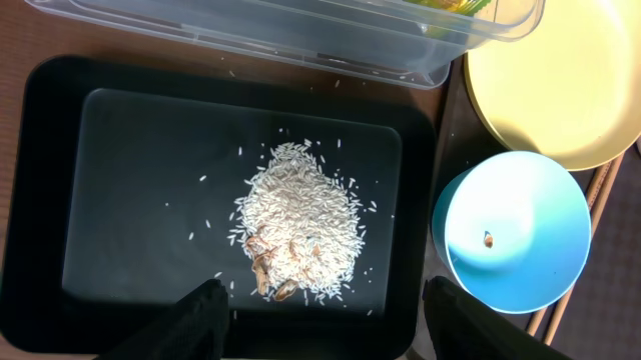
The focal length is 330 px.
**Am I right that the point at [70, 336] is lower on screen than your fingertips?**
yes

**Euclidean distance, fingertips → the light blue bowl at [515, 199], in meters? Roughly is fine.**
approximately 0.25 m

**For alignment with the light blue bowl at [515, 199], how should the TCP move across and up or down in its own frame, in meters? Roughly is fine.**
right: 0.17 m and down: 0.06 m

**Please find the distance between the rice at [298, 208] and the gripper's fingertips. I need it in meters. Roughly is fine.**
approximately 0.16 m

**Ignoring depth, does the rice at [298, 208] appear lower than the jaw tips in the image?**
no

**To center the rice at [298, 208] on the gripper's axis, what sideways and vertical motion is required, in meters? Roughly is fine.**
left: 0.02 m and down: 0.06 m

